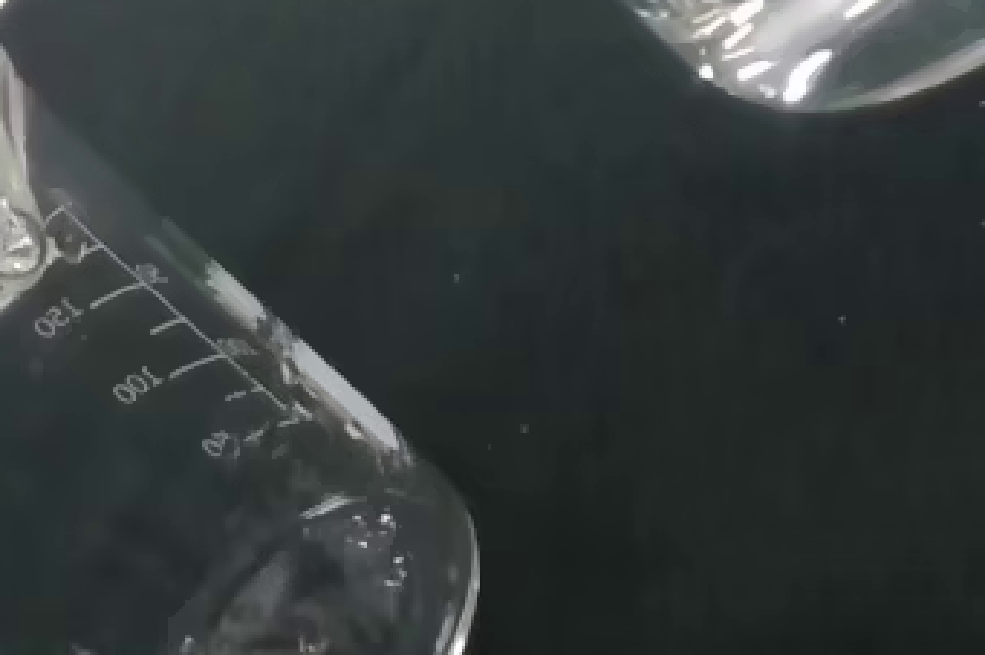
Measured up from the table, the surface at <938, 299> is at zero centimetres.
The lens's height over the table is fifteen centimetres.
